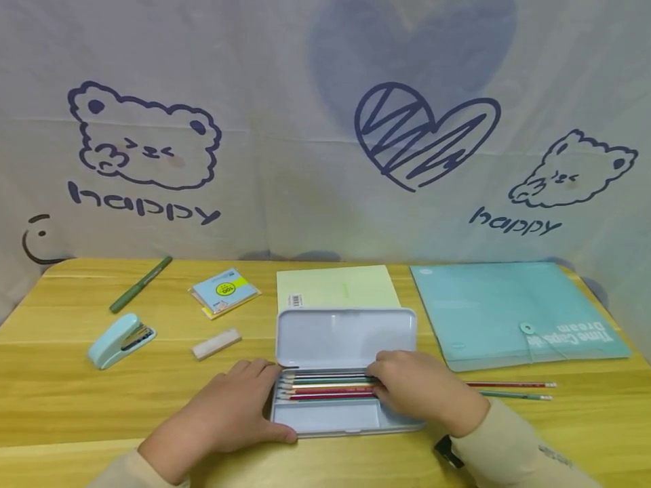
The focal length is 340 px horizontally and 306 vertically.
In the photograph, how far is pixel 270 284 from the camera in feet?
2.012

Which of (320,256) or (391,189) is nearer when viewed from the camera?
(391,189)

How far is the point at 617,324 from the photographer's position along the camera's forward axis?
1.915 feet

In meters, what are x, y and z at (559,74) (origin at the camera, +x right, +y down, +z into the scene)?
(0.278, -0.223, 0.382)

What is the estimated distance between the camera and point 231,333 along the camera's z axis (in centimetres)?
52.0

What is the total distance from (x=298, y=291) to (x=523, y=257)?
18.77 inches

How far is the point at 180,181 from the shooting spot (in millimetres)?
517

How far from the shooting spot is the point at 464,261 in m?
0.681

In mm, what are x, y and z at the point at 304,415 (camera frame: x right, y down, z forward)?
(-27, 244, 441)

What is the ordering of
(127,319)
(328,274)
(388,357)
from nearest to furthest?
1. (388,357)
2. (127,319)
3. (328,274)

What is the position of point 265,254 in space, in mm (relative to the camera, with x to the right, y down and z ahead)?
(-113, 23, 656)

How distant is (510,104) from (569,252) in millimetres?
422

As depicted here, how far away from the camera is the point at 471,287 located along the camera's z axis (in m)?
0.625

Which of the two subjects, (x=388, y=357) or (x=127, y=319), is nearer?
(x=388, y=357)

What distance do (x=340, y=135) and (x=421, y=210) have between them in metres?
0.201

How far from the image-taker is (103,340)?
1.545 ft

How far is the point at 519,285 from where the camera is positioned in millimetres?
637

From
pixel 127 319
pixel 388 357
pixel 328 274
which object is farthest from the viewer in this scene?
pixel 328 274

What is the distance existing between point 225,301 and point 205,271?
9.5 centimetres

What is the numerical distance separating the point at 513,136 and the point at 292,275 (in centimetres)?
43.1

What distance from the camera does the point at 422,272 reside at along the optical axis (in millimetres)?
655

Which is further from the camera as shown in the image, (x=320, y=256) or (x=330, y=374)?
(x=320, y=256)

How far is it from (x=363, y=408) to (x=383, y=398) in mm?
45
